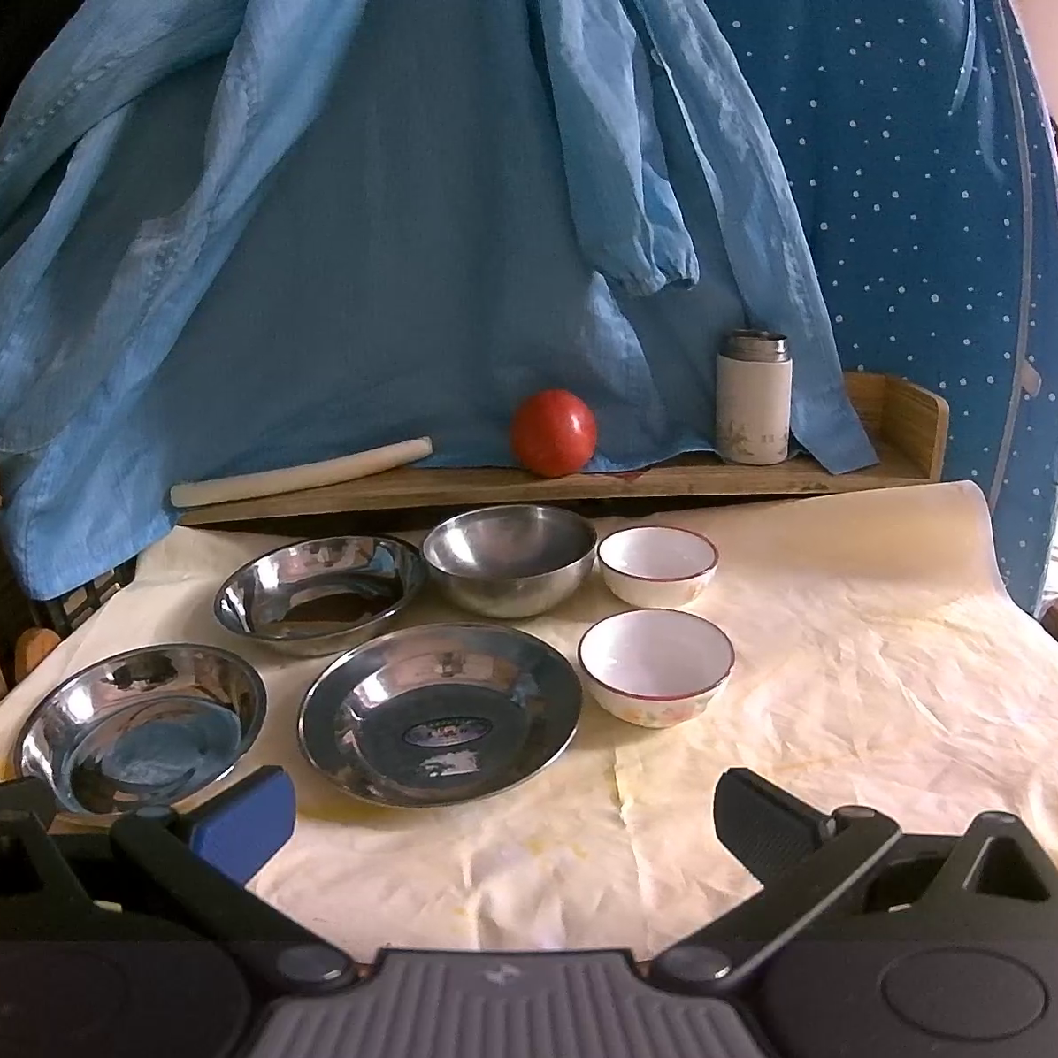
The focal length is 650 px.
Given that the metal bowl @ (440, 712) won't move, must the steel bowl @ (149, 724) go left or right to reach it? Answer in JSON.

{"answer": "right"}

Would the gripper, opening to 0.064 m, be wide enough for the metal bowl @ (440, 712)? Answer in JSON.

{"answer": false}

